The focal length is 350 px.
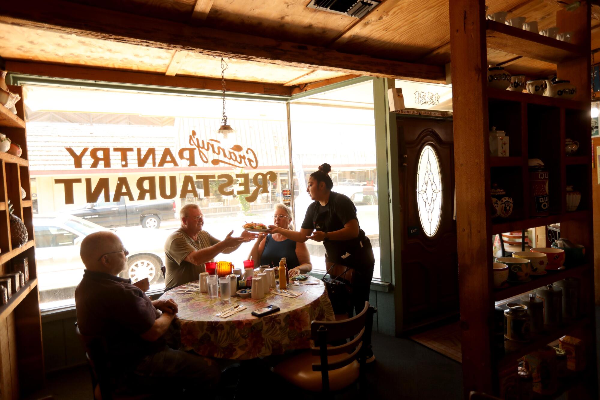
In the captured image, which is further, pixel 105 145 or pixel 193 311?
pixel 105 145

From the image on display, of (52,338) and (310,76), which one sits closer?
(52,338)

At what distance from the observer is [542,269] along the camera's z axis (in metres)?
1.81

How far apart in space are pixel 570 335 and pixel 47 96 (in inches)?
175

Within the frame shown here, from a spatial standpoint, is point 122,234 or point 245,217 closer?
point 122,234

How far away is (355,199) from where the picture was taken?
13.1 feet

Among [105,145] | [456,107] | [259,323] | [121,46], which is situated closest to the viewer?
[456,107]

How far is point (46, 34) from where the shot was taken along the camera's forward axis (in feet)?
8.15

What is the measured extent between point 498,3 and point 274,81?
237cm

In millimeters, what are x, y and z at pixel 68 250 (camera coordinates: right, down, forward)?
(-2152, 469, 3268)

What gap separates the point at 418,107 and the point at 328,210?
5.17ft

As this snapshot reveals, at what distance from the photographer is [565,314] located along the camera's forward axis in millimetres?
2047

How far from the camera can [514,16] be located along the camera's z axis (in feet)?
8.21

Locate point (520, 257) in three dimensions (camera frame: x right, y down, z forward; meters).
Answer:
(1.17, 0.31, 1.86)

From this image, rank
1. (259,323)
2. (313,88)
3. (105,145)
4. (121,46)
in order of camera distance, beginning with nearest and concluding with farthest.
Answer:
1. (259,323)
2. (121,46)
3. (105,145)
4. (313,88)

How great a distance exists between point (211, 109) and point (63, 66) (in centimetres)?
140

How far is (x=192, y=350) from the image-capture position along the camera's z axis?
2109mm

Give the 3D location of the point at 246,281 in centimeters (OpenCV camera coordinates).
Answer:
(-39, 60, 258)

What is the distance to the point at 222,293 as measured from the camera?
2.38m

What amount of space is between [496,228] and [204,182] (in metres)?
3.07

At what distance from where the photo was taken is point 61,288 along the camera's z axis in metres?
3.24

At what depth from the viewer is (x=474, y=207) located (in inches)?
60.4

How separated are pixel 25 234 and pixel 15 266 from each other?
0.38 meters
